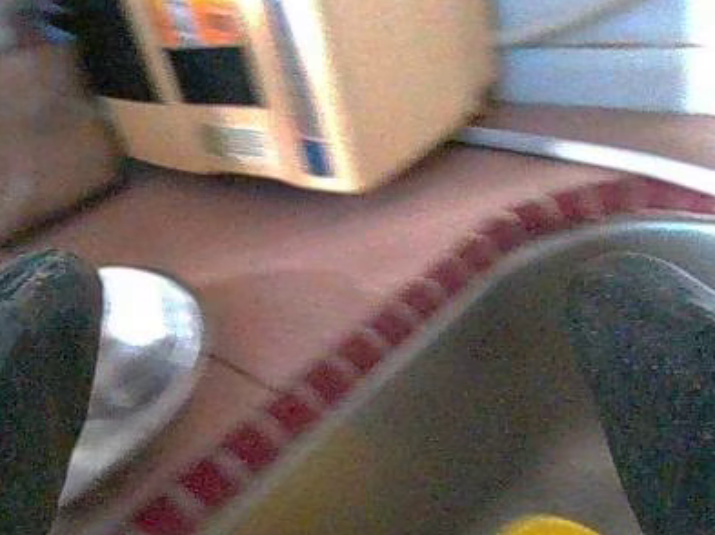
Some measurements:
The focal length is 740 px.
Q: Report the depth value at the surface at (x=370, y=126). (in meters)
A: 0.343 m
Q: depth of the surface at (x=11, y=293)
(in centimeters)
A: 7.7 cm
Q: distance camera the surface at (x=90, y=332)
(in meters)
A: 0.091 m
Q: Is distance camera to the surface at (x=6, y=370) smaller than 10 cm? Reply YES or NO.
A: YES
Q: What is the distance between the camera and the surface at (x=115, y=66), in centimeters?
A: 42.4 cm
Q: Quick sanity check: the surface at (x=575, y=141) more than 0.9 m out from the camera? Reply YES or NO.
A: NO
